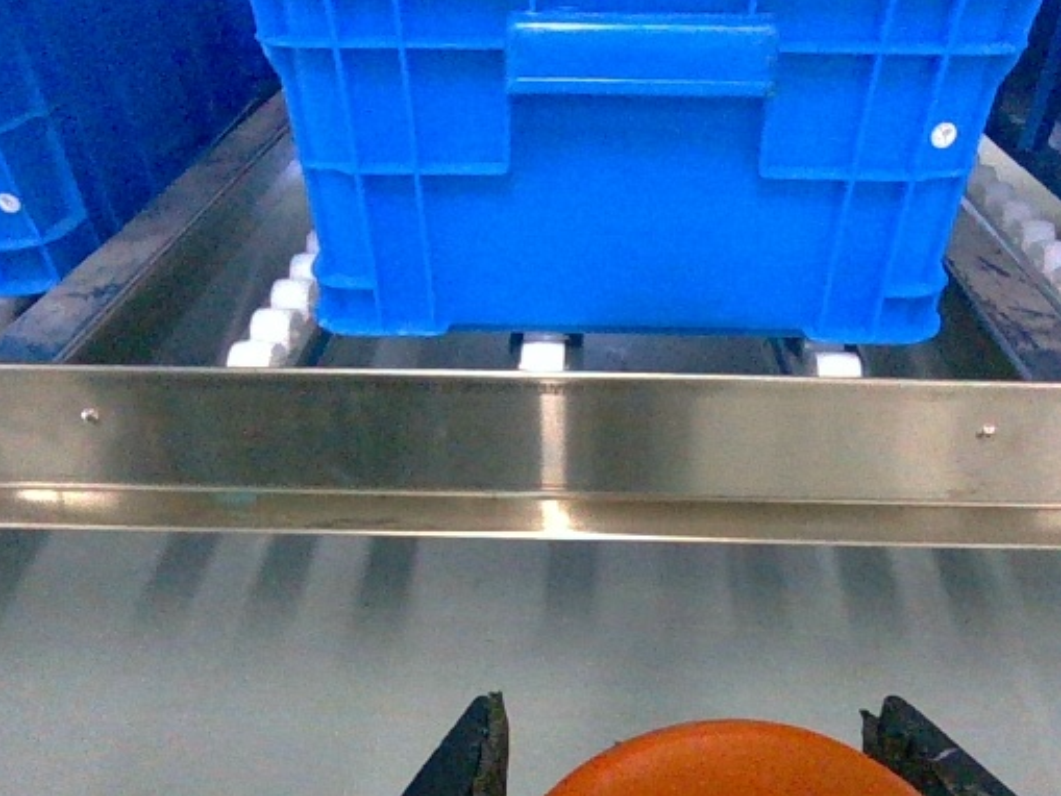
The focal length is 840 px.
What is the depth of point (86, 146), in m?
0.48
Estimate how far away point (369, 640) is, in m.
0.73
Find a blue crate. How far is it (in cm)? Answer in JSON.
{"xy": [526, 163], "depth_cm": 34.7}
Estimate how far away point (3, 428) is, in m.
0.38
